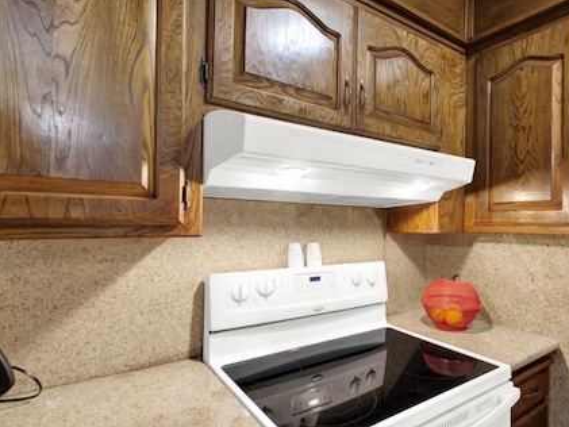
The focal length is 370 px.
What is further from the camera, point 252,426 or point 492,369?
point 492,369

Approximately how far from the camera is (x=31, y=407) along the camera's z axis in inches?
37.2

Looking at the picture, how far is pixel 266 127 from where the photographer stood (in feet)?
2.66

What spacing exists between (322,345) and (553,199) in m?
0.97

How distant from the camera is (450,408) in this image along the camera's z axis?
89cm

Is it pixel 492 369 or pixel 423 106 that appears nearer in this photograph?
pixel 492 369

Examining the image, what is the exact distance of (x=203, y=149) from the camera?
94cm

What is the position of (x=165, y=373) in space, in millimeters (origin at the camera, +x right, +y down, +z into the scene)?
(-324, 453, 1099)

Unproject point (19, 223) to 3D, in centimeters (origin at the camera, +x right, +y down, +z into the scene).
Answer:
(-47, 2, 76)

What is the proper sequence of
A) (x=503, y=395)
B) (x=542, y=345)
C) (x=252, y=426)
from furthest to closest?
(x=542, y=345)
(x=503, y=395)
(x=252, y=426)

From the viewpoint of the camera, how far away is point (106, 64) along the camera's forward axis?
32.8 inches

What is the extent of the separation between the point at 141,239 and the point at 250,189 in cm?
35

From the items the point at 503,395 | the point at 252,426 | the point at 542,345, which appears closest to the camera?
the point at 252,426

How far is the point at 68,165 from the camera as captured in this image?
2.61ft

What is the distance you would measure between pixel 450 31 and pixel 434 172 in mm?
668

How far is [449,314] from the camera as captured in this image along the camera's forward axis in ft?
4.40

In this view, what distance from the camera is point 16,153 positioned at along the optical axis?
29.9 inches

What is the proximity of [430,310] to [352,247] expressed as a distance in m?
0.40

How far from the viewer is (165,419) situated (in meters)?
0.84

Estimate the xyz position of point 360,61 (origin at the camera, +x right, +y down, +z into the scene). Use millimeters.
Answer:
(243, -477, 1142)

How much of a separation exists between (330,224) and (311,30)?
0.71 meters

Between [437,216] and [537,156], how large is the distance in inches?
16.2
